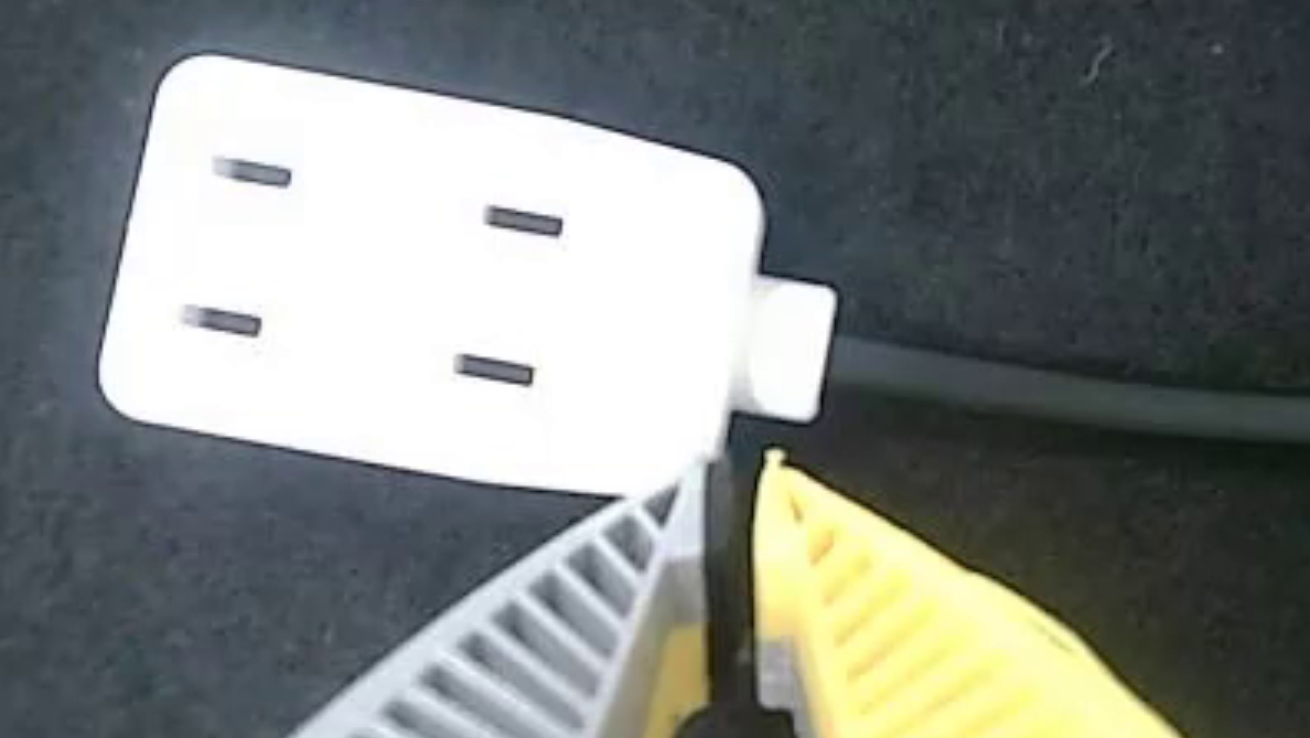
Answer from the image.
Q1. Does the white plug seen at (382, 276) come after or before the image centre in a right-to-left scan?
A1. after

Q2. If a crop mistakenly cut the white plug out of the photo, which half was removed, right or left?
A2. left

